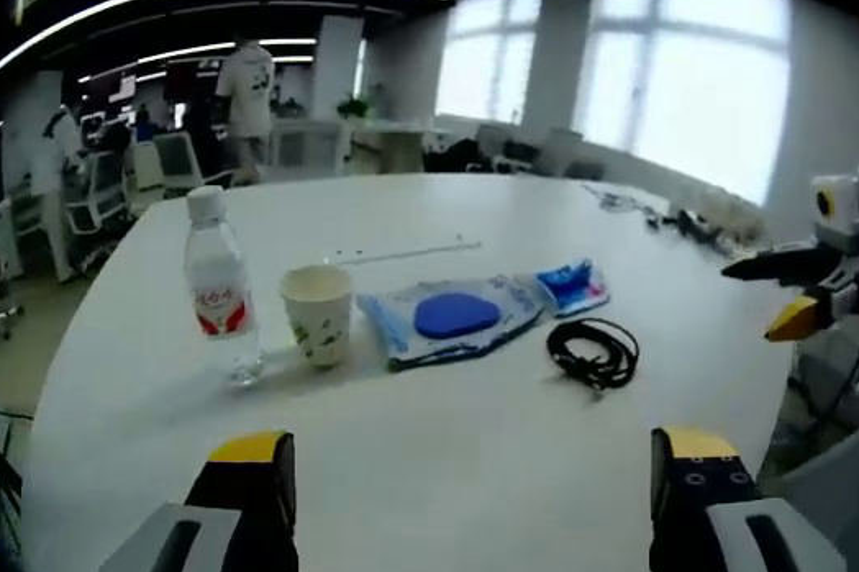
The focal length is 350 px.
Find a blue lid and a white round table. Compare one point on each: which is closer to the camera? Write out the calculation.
Blue lid: pixel (453, 318), depth ≈ 39.6 cm
White round table: pixel (445, 523), depth ≈ 19.8 cm
Comparison: 19.8 < 39.6
Answer: white round table
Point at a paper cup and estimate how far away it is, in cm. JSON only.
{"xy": [318, 315], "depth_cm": 27.6}
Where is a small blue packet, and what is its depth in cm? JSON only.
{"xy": [571, 284], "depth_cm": 50.3}
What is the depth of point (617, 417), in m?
0.302
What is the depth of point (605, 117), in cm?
242.2
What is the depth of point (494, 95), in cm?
339.9
